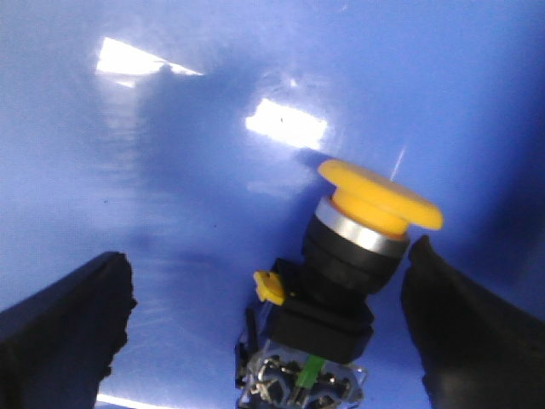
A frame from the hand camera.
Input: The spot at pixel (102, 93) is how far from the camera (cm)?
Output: That's 12.6 cm.
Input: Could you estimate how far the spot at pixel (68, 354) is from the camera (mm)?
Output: Somewhere near 78 mm.
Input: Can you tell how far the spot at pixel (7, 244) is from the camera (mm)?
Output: I'd estimate 131 mm.
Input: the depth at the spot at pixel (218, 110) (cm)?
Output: Approximately 13.1 cm.
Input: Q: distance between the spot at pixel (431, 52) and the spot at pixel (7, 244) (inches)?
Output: Roughly 5.8 in in a straight line.
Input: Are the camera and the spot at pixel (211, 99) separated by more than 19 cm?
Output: no
